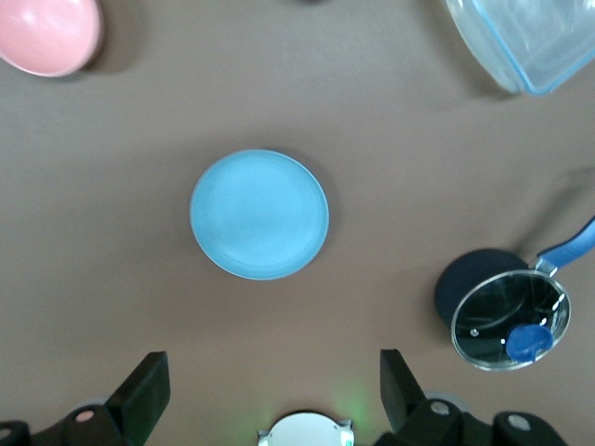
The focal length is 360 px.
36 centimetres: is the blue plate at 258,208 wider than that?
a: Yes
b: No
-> b
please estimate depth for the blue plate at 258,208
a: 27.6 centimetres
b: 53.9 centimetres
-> b
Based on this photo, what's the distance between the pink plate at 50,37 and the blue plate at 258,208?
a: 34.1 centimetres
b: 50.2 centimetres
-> a
